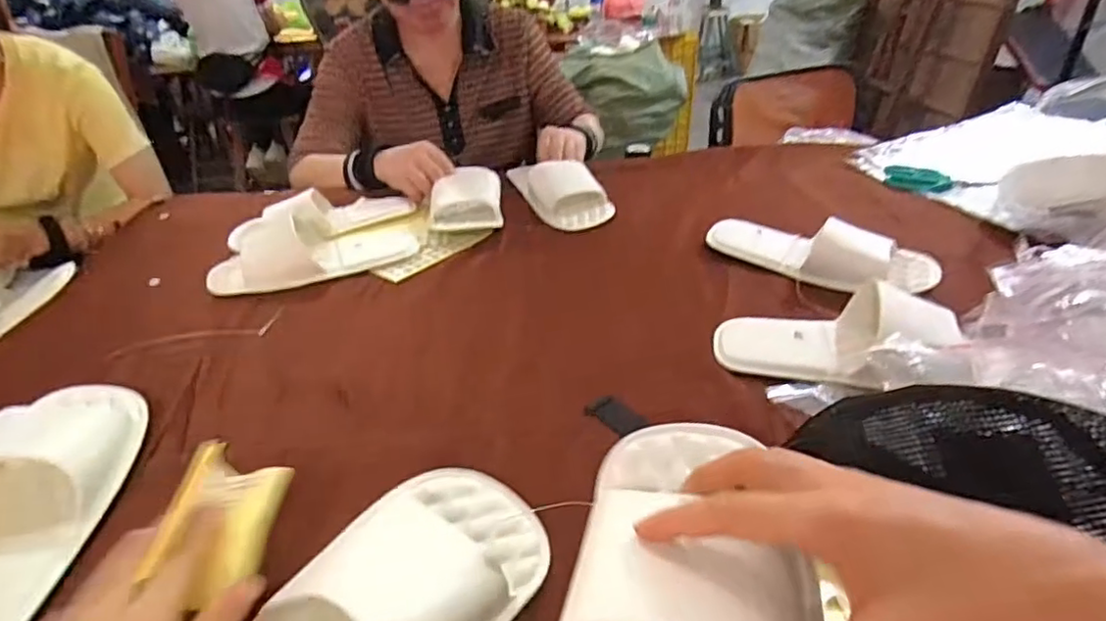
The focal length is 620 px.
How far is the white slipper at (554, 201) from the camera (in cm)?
86.3
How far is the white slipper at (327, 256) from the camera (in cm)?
71.8
